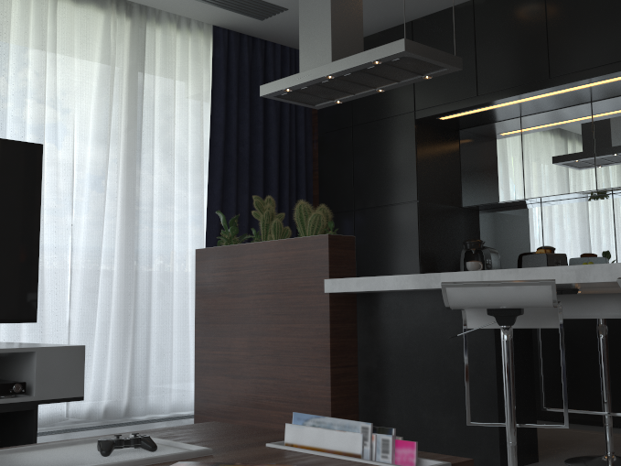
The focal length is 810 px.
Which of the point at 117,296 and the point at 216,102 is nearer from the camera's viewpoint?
the point at 117,296

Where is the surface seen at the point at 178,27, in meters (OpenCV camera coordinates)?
(-0.88, -1.37, 5.36)

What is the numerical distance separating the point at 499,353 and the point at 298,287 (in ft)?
3.31

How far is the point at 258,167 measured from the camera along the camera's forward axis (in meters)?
5.61

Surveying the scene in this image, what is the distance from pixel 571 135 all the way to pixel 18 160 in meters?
3.34

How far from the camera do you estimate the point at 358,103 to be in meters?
5.68

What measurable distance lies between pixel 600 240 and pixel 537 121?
0.85m

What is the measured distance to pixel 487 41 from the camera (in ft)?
16.1

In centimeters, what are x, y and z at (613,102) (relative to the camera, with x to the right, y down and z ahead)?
(181, -78, 480)

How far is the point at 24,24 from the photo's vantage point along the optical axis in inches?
180

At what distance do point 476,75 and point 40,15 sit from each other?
2.63m

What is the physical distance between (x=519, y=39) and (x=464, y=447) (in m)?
2.56

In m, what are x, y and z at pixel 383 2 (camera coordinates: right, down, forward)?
(0.46, -1.46, 5.05)

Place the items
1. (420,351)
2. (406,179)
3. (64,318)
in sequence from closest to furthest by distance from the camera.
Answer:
(420,351), (64,318), (406,179)

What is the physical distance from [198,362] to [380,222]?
5.73 ft

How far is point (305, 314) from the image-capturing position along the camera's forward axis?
12.2 feet

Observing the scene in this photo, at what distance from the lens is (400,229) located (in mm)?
5342

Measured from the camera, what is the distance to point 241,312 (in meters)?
4.08

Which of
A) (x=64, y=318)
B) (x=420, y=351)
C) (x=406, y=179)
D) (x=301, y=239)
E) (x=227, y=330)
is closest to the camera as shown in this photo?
(x=420, y=351)

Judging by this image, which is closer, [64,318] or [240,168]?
[64,318]

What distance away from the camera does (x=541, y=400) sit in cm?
326

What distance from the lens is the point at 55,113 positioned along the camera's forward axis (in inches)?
183
